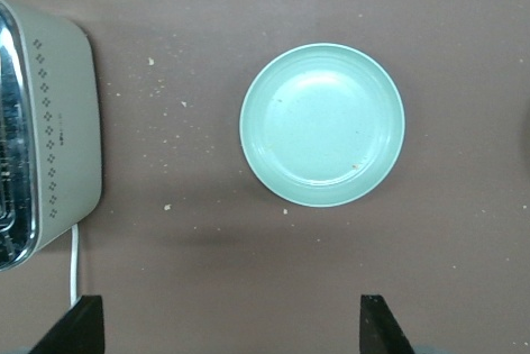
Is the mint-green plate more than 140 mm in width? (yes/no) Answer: yes
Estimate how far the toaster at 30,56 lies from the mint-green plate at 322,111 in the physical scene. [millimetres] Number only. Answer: 324
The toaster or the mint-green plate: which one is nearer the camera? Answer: toaster
